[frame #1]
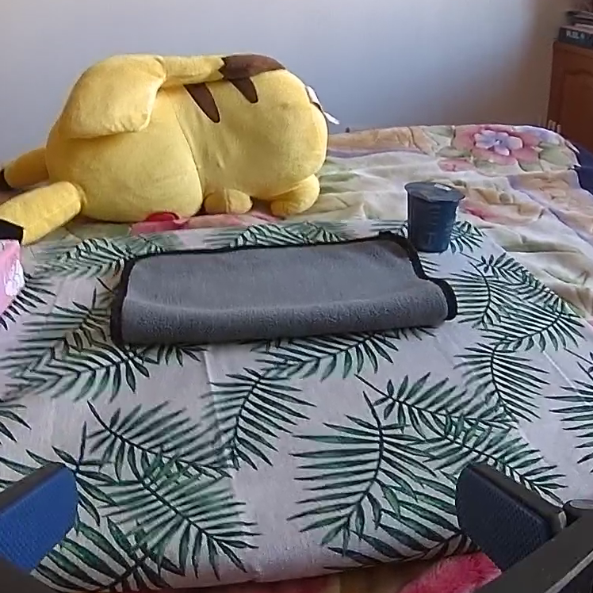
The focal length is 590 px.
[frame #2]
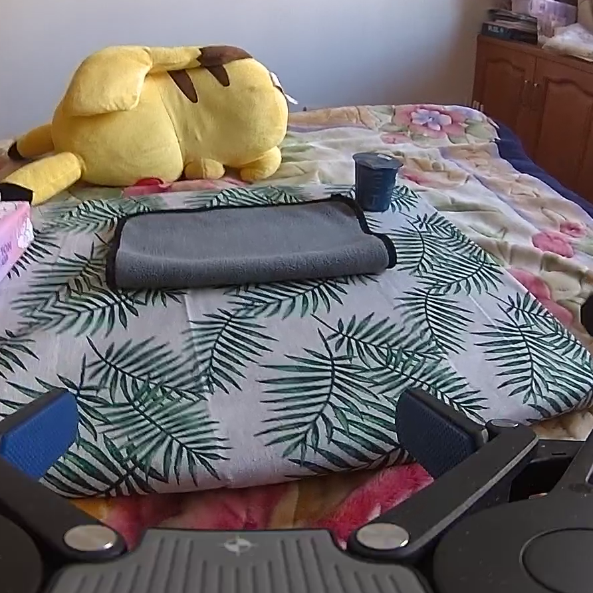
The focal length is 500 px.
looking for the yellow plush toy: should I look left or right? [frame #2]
left
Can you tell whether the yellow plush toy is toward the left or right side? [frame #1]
left
